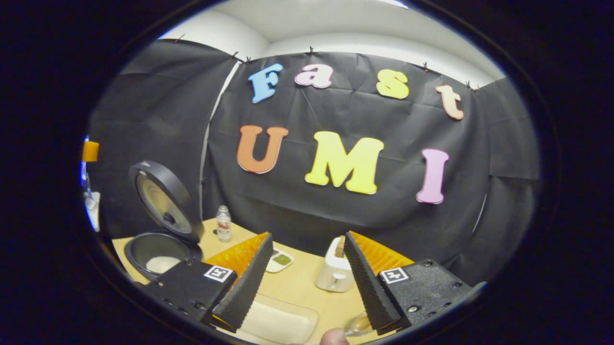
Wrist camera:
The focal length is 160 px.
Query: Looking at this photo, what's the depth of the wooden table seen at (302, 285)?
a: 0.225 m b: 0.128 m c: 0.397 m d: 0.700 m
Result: c
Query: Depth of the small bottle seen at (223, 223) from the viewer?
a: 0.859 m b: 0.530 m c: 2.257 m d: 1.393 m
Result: b
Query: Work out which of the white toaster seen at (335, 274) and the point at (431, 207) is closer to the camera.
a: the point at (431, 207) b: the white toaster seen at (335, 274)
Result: b
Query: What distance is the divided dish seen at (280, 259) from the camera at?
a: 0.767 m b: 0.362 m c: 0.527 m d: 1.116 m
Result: c
